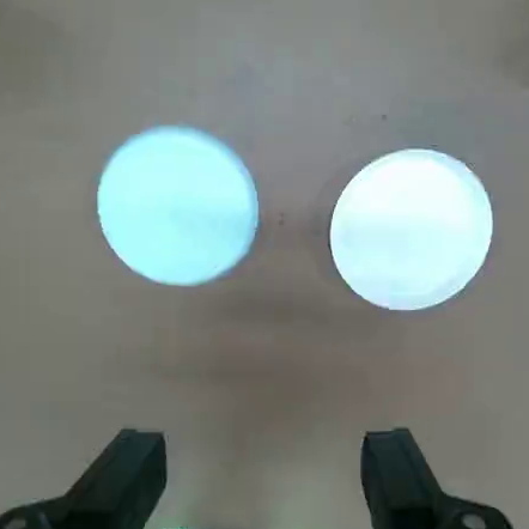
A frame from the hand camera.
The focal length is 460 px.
Edge to edge, the white plate located at (412, 229) spans 7.2 in.
The blue plate located at (176, 207) lies at roughly 20.0 in from the camera.
